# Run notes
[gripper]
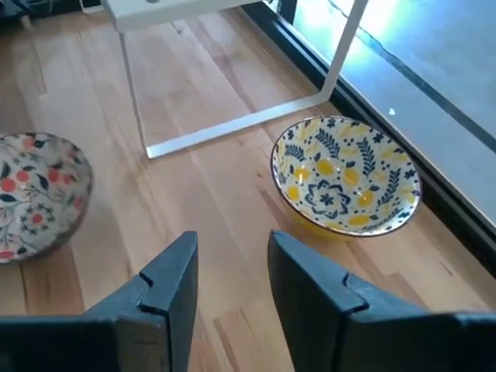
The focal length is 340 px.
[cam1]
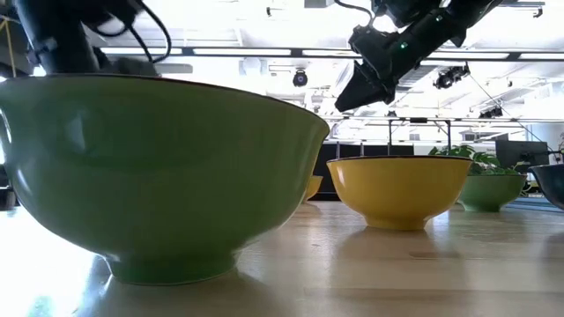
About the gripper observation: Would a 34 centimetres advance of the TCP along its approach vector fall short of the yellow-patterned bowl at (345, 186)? no
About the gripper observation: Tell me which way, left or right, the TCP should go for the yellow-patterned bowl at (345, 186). right
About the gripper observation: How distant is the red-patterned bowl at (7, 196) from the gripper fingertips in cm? 27.1
